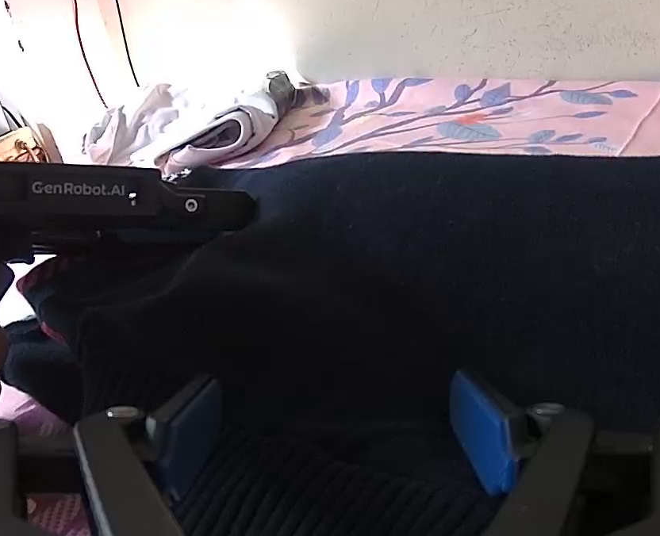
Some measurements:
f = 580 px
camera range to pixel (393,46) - 568 millimeters
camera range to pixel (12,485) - 66 millimeters
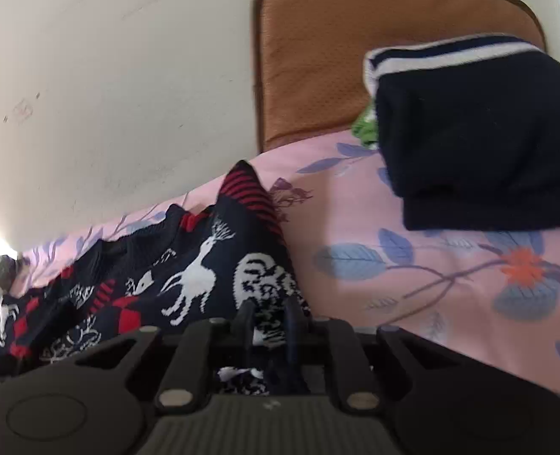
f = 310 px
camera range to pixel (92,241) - 348 millimeters
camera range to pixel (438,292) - 135 millimeters
